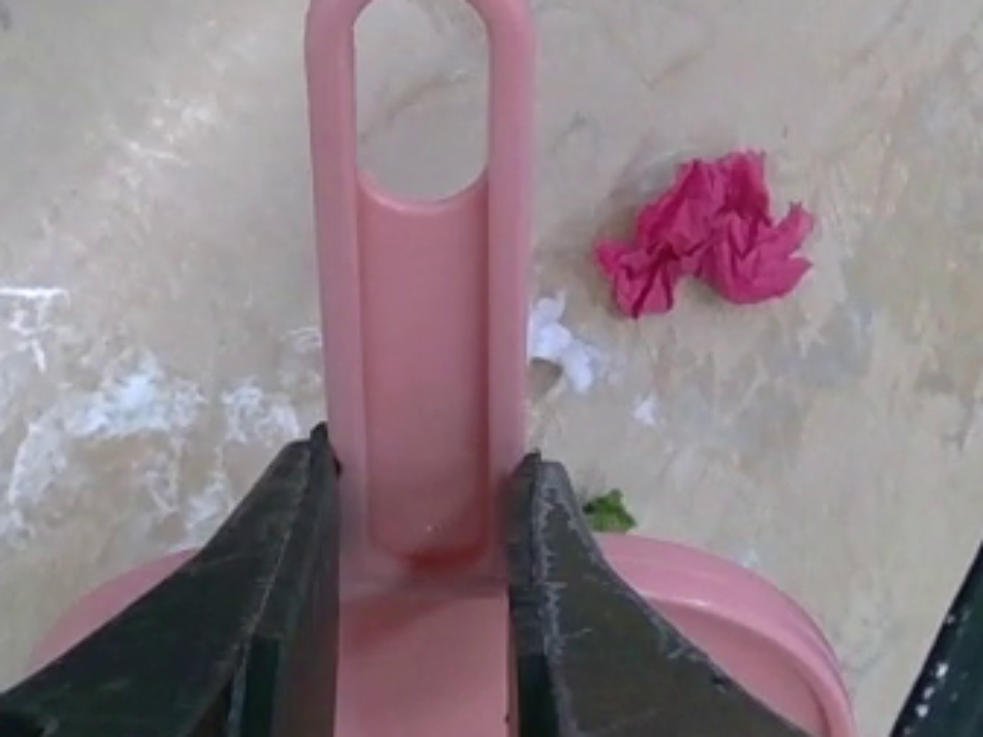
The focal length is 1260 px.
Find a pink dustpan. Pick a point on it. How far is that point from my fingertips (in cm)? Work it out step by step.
Where the fingertips would meet: at (425, 481), depth ≈ 14.8 cm
Pink dustpan: at (425, 261), depth ≈ 12.5 cm
Forward = object depth − fingertip depth = 12.5 − 14.8 = -2.3 cm
Right of the fingertips ≈ 0.1 cm
Down from the fingertips ≈ -2.6 cm
Distance = √(forward² + right² + down²) = √((-2.3)² + 0.1² + (-2.6)²) = 3.5 cm
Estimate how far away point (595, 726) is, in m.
0.074
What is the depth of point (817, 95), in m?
0.412
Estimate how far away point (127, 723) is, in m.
0.073
